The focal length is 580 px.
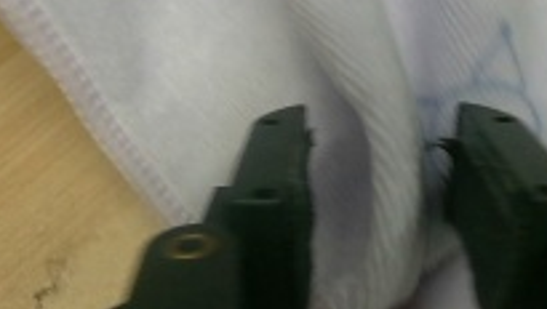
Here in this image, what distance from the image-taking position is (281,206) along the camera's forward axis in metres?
0.08

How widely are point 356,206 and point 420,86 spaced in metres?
0.03

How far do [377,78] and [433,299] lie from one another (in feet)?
0.13

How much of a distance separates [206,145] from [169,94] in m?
0.01

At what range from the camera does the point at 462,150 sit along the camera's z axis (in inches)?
3.58

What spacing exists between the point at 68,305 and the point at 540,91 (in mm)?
106

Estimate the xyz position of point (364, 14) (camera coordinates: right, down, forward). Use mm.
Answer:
(17, -26, 107)

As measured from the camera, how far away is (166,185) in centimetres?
10.9

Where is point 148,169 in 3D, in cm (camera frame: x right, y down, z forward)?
(-2.3, 0.3, 11.0)

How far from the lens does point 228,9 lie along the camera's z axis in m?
0.13

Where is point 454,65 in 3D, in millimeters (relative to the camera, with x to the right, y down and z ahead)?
(36, -18, 113)

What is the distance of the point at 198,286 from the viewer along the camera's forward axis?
0.07 meters

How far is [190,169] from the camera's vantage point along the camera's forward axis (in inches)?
4.36

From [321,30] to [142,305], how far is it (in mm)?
60

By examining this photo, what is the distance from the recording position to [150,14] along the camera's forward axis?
127mm

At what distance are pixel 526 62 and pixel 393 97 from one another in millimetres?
34

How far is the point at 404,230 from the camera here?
0.305 ft

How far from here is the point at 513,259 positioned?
0.07m
